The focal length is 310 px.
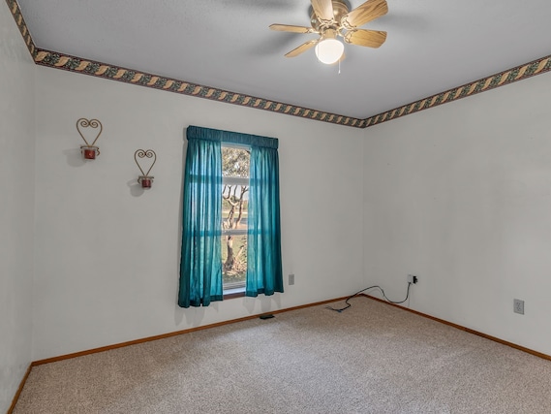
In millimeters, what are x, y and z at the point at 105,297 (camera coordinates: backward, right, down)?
(-2838, -1526, 808)

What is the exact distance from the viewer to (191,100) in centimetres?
325

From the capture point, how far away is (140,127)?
3.00 m

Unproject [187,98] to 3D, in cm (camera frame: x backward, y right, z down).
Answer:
(-323, -91, -112)

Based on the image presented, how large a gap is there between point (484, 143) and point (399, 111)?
119 centimetres

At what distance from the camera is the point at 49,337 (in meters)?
2.64

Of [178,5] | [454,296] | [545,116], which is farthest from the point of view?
[454,296]

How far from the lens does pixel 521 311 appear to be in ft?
8.96

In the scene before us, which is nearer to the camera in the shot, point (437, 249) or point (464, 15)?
point (464, 15)

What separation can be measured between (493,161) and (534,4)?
1.45 m

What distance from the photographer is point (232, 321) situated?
3467 mm

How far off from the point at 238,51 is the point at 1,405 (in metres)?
2.81

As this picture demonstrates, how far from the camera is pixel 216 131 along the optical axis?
3314 mm

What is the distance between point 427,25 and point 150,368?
3.29 m

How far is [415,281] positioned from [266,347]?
79.7 inches

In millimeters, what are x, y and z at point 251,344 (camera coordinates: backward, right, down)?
(-2922, -225, 1293)

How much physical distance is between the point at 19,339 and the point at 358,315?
315cm

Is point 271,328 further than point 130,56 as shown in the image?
Yes

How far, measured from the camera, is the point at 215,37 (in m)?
2.34

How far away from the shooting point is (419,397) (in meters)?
2.08

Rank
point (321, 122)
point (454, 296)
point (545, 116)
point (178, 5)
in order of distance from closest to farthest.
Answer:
point (178, 5), point (545, 116), point (454, 296), point (321, 122)

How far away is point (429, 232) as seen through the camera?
3578 mm

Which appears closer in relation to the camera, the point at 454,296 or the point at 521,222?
the point at 521,222
